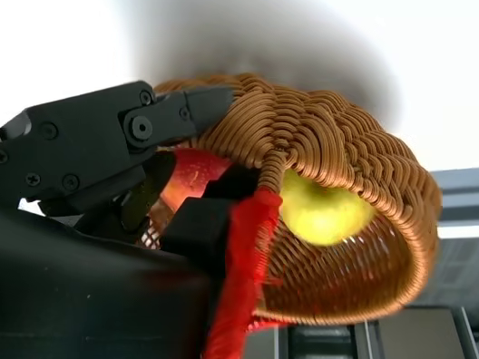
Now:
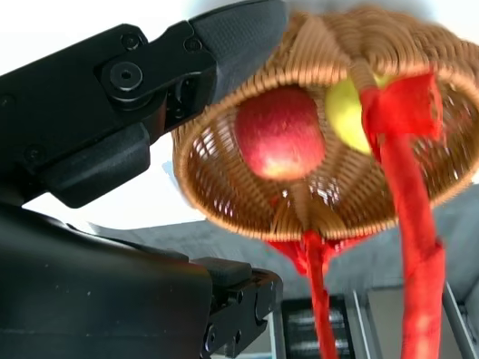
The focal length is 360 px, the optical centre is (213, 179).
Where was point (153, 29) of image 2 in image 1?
[116, 76]
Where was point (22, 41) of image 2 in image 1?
out of view
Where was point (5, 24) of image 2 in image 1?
out of view
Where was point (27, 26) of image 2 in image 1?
out of view
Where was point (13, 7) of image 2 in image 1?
out of view
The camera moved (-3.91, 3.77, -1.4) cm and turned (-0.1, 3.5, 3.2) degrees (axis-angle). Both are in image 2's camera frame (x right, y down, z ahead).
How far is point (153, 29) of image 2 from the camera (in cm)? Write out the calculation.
In image 1: (116, 76)
Lens distortion: small
Corrected for the turn = (116, 76) rotated by (0.1, -3.5, -3.2) degrees = (86, 80)
Disparity in x = 86 − 153 = -67 px
Pixels from centre = 86 − 213 = -127 px
Depth = (focal length × move right − pixels from centre × move ahead) / disparity = (360 × (-3.91) − (-127) × (-1.4)) / (-67) = (-1407.6 − 177.8) / (-67) = -1585.4 / (-67) = 23.7 cm
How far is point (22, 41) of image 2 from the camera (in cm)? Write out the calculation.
In image 1: out of view, so can't triangulate
Estimated depth ≈ 24.3 cm
